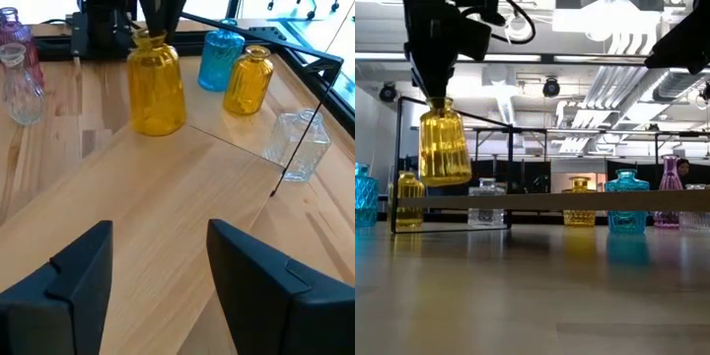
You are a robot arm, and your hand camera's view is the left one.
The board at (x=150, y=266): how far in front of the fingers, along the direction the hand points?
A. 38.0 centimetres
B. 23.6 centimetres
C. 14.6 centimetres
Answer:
C. 14.6 centimetres
